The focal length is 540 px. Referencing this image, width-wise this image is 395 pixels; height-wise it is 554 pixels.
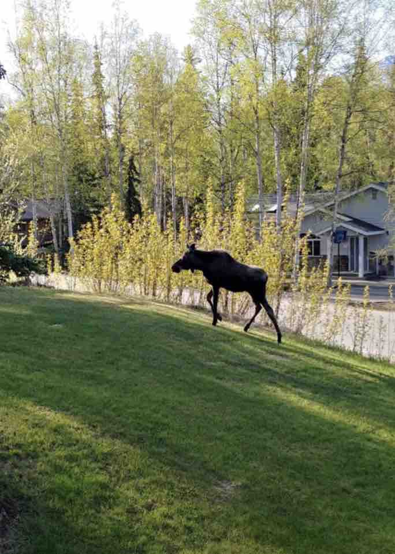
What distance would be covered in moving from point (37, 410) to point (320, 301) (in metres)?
9.17

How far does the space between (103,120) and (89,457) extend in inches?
1224

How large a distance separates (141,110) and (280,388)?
2442 cm

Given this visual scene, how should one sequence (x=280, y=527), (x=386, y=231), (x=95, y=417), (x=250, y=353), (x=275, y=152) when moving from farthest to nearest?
1. (x=386, y=231)
2. (x=275, y=152)
3. (x=250, y=353)
4. (x=95, y=417)
5. (x=280, y=527)

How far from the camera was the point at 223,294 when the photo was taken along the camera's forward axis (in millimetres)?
13008

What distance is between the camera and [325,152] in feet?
105

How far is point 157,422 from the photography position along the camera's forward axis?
18.5 ft

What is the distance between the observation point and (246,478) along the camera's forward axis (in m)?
4.91

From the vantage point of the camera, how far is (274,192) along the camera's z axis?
134ft

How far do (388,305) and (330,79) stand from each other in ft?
30.3

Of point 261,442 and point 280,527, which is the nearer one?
point 280,527

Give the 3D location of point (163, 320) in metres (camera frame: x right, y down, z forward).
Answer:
(-0.66, 0.83, 10.36)

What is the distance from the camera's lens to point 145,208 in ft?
51.8

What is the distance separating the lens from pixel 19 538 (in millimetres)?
3633

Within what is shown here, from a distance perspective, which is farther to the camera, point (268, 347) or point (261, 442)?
point (268, 347)

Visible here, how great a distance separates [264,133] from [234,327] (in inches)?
678

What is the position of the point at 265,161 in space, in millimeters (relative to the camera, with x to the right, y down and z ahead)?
(4338, -7384, 34625)

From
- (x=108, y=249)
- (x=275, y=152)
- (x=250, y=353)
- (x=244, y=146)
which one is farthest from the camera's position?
(x=244, y=146)

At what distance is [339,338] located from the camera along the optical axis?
1389 cm

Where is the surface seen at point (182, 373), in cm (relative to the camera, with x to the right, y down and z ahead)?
(-20, 134, 750)

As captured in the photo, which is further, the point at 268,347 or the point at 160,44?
the point at 160,44

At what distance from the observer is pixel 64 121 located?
28.1 meters

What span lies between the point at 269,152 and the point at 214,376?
2714cm
